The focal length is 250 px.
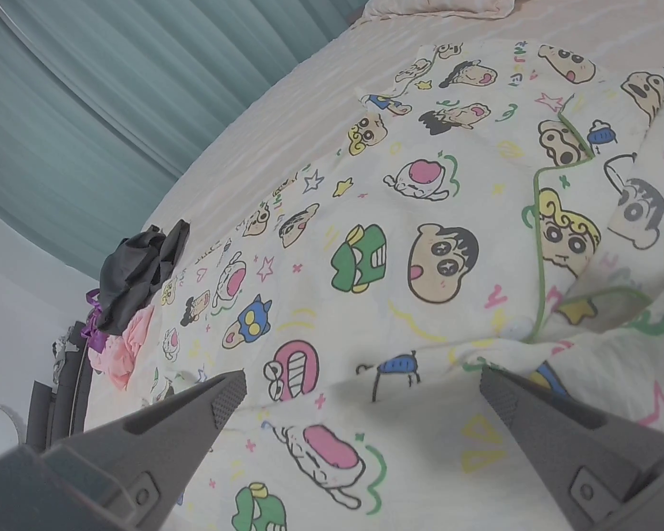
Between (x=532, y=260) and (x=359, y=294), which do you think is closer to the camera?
(x=532, y=260)

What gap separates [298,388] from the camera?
0.146 meters

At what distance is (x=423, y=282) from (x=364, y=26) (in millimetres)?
941

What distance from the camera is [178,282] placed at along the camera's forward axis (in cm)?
33.8

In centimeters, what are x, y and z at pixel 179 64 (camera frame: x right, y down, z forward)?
(-85.8, -106.5, 98.1)

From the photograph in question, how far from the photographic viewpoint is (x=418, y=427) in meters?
0.090

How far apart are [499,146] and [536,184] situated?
0.047 metres

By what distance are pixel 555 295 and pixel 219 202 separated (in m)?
0.493

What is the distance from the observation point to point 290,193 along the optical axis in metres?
0.262

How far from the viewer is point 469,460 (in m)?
0.072

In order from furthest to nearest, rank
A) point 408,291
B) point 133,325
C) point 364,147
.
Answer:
point 133,325 > point 364,147 > point 408,291

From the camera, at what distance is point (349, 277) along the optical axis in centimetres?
16.4

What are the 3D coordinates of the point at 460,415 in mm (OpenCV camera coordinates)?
(51, 62, 84)

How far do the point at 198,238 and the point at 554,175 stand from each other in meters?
0.476

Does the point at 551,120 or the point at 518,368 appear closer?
the point at 518,368

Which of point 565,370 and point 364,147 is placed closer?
point 565,370

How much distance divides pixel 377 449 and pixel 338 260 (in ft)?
0.385

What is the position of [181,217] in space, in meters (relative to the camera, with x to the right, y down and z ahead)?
(-0.404, -0.124, 0.604)

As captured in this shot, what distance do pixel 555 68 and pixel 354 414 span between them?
286 millimetres

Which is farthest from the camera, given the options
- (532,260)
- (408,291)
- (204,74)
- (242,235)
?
(204,74)

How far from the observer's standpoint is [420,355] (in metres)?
0.109

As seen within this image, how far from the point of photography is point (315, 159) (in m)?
0.280

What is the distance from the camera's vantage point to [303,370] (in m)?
0.152
